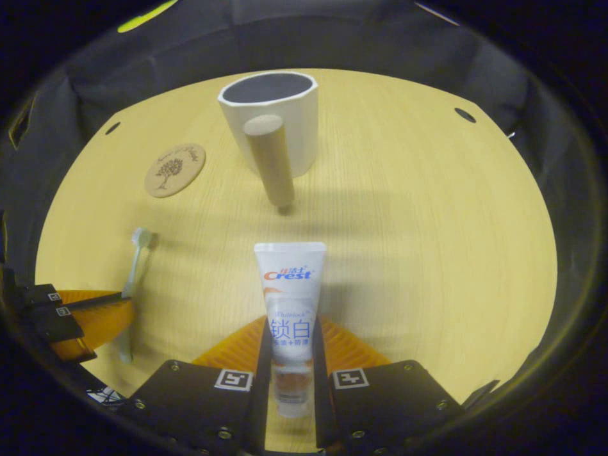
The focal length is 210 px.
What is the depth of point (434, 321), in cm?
13.2
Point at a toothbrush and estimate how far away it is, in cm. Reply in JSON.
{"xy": [136, 257], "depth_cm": 16.5}
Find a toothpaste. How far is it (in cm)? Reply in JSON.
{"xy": [291, 296], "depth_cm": 11.5}
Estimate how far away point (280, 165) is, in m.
0.113
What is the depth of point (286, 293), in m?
0.116
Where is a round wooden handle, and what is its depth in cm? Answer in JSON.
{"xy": [270, 161], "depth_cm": 10.8}
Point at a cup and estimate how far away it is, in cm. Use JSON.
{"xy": [275, 116], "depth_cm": 9.4}
